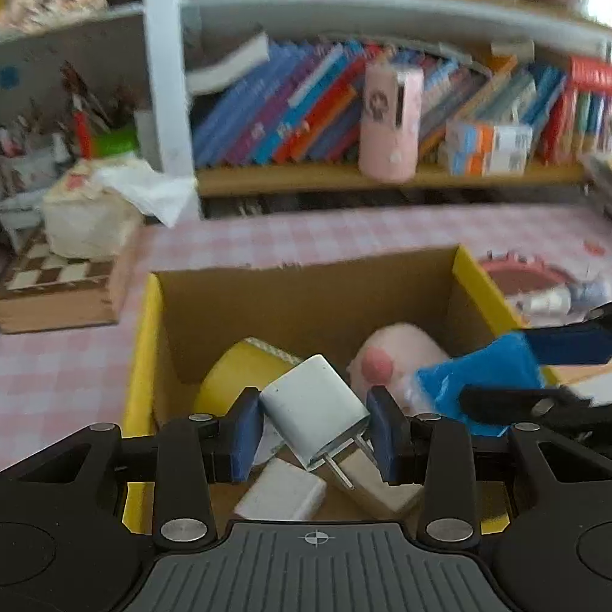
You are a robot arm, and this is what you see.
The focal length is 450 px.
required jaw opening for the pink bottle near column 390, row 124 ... 0.08 m
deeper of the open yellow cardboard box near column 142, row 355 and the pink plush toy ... the pink plush toy
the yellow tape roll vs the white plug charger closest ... the white plug charger
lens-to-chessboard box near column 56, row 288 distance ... 0.41 m
